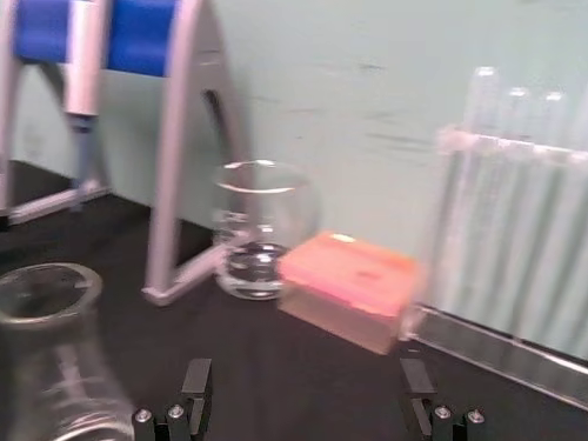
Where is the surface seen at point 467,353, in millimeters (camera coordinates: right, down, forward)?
(148, 114, 396)

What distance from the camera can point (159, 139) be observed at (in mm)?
604

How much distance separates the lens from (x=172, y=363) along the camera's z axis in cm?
36.9

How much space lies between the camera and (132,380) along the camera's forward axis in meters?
0.350

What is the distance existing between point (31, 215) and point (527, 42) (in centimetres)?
58.8

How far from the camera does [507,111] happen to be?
1.198 feet

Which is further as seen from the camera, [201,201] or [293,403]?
[201,201]

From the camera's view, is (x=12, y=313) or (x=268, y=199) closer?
(x=12, y=313)

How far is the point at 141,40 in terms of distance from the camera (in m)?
0.422

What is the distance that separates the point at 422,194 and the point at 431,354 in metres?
0.142

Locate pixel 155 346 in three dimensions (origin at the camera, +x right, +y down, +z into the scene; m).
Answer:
(-0.117, 0.107, 0.387)

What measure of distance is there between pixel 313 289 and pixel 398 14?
24.4 cm

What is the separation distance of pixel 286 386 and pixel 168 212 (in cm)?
18.5

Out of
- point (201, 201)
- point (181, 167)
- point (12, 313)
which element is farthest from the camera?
point (201, 201)

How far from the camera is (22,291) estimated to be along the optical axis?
0.711 feet

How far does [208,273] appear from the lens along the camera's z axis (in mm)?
485

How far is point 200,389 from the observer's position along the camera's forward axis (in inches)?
5.73

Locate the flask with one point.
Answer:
(57,389)
